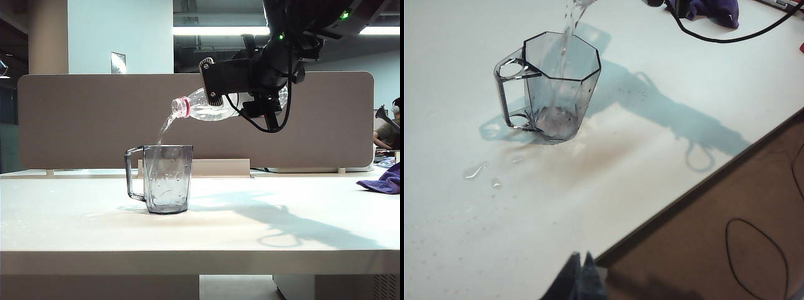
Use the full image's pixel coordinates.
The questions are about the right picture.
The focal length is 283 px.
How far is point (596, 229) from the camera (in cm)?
29.6
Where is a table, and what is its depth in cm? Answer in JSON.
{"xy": [591, 187], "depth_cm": 32.5}
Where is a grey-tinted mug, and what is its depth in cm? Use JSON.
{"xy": [557, 87], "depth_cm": 28.5}
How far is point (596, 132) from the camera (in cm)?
37.9
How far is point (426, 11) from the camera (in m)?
0.451
